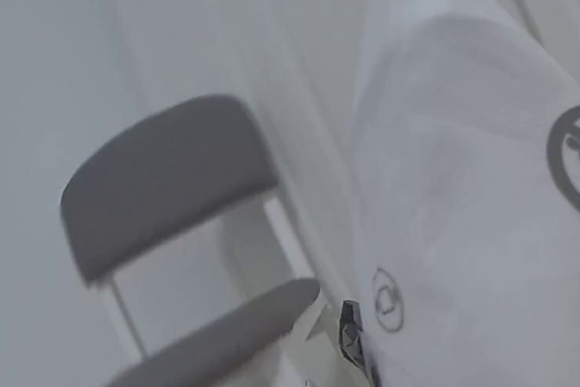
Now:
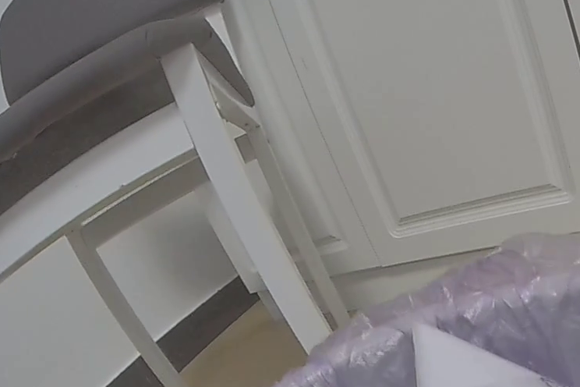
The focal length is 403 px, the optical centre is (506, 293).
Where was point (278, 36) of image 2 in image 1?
[333, 218]
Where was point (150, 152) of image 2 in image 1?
out of view
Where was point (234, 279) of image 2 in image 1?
out of view
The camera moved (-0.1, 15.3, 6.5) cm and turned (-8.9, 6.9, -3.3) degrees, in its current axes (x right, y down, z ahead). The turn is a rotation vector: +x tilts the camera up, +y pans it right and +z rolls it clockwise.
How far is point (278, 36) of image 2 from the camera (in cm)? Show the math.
In image 1: (333, 218)
Lens distortion: too large to triangulate
Depth ~ 49.3 cm
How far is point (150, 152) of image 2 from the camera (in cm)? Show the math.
In image 1: out of view, so can't triangulate
Depth ~ 21.6 cm
